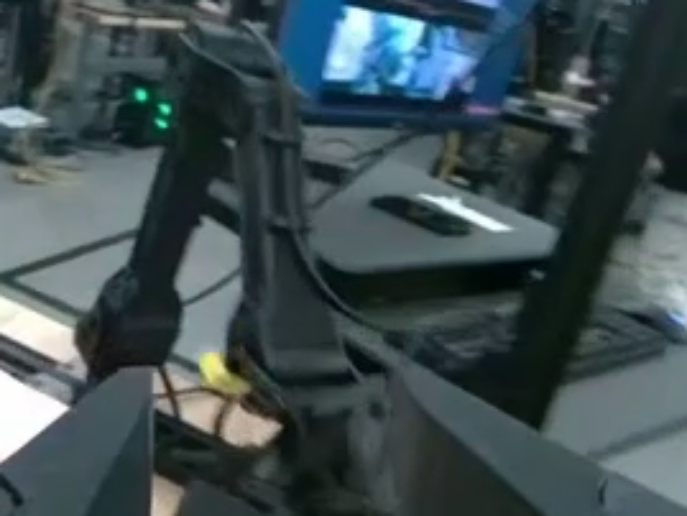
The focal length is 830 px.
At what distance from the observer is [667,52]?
1.835 ft

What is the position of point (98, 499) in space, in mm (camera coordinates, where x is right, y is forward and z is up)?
(-21, 68, -21)

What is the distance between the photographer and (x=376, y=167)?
1.498 meters

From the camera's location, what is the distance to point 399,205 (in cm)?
127.5

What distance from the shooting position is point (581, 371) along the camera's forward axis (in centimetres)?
110.2

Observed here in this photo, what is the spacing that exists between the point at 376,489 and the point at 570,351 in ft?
0.740

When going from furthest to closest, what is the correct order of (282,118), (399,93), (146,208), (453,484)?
1. (399,93)
2. (146,208)
3. (282,118)
4. (453,484)

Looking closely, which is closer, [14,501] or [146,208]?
[14,501]

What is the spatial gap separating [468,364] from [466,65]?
0.878m

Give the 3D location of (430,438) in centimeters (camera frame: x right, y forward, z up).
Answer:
(0.9, 9.4, -2.0)

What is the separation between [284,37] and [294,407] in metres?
0.703

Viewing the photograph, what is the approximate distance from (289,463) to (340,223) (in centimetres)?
70.7

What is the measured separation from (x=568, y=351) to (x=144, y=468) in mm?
562

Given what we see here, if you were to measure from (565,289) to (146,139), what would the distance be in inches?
185.59

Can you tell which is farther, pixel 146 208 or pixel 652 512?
pixel 146 208

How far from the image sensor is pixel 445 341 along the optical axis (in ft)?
3.412

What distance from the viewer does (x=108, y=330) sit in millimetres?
747

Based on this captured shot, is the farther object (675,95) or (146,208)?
(146,208)

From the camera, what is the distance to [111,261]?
3.432 meters

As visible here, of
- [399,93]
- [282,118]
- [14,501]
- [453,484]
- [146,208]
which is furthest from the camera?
[399,93]

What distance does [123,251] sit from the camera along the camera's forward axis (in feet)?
11.685

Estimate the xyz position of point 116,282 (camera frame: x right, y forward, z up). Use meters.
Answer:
(-0.214, 0.752, -0.023)

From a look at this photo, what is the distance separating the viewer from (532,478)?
0.078 m
